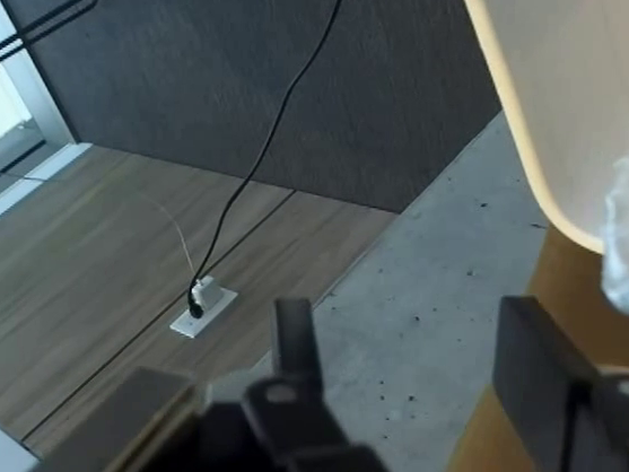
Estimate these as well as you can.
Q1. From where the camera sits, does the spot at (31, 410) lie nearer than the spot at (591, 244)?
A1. No

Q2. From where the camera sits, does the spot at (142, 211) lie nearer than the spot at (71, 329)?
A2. No

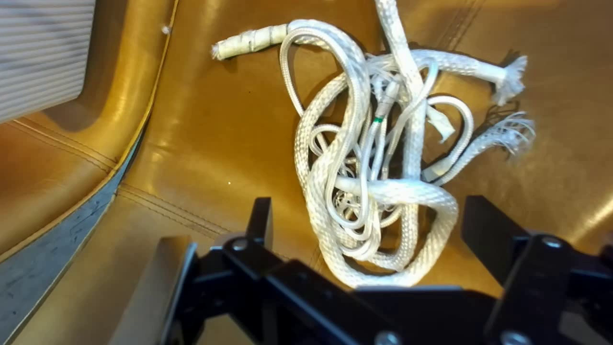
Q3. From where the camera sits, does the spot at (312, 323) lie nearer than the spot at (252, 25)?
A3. Yes

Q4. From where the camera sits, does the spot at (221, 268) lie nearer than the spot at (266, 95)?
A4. Yes

